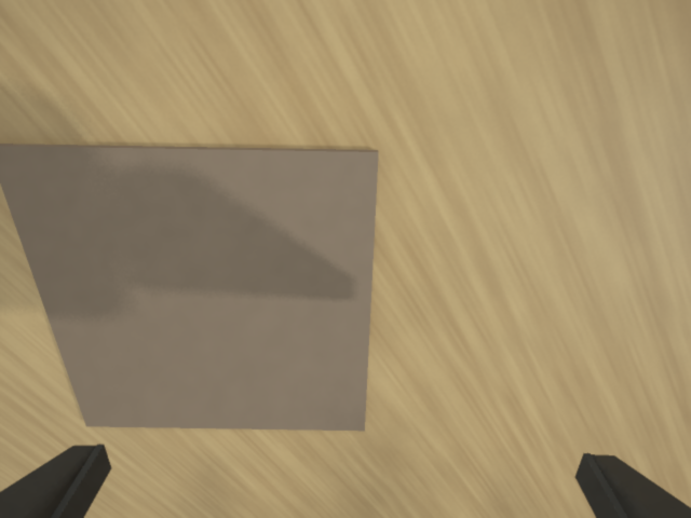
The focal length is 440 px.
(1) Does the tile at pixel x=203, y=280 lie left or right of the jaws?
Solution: left
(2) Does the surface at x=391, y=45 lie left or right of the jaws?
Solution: right
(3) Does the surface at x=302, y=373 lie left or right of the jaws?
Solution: left
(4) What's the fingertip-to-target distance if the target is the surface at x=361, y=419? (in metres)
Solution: 0.059 m
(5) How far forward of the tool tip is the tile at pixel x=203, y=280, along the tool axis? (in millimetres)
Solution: 45 mm
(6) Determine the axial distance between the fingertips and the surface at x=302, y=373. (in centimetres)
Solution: 4.6 cm
